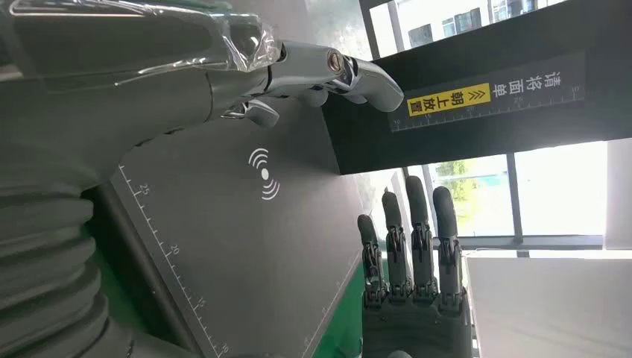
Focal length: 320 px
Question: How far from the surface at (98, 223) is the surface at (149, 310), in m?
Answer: ~0.07 m

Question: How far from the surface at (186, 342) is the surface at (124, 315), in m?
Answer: ~0.05 m

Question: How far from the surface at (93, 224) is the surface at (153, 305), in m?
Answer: ~0.07 m

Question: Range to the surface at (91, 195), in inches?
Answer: The camera is 8 in from the surface at (91, 195).

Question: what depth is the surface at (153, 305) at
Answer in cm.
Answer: Somewhere near 22 cm.

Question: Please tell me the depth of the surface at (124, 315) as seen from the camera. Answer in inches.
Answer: 9 in, roughly.

